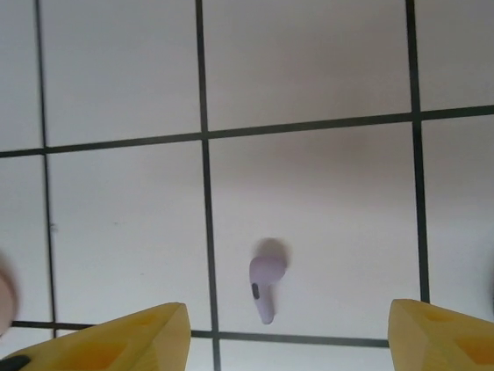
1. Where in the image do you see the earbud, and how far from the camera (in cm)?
<266, 286>, 16.2 centimetres
